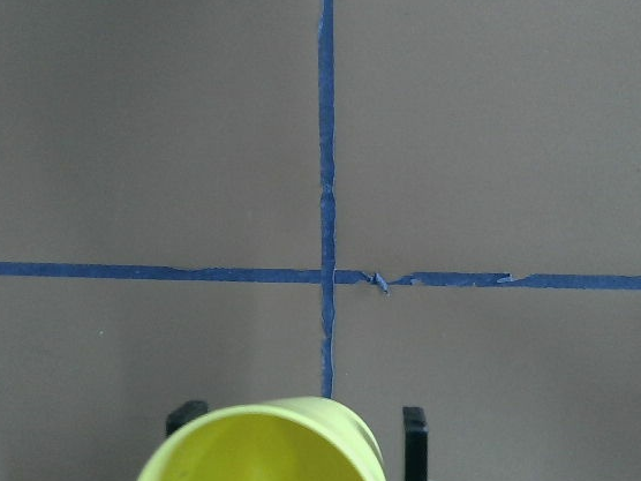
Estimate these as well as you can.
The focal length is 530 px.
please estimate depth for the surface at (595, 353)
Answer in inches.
14.4 inches
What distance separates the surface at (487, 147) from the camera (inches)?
13.6 inches
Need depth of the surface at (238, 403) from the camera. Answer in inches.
15.6 inches
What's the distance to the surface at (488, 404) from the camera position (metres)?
0.380 metres
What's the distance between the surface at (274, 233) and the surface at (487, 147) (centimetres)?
15.3 centimetres
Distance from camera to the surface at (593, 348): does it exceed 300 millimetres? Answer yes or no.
yes
